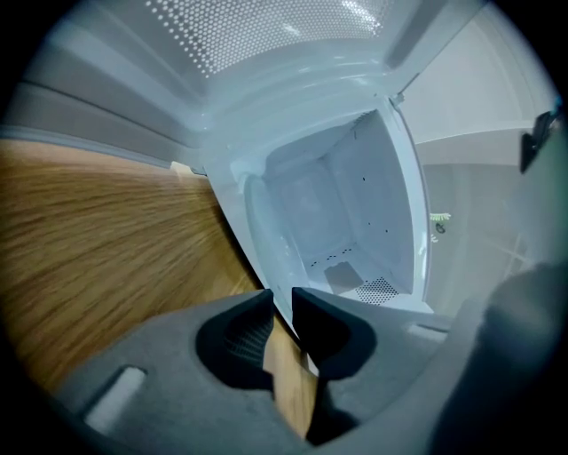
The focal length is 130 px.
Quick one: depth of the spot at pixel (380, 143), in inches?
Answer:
Depth: 5.0 in.
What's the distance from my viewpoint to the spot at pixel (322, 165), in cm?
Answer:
Roughly 34.7 cm.
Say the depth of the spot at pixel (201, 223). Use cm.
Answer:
12.2 cm.
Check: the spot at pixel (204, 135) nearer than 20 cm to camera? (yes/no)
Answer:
Yes
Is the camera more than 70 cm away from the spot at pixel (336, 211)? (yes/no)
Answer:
No
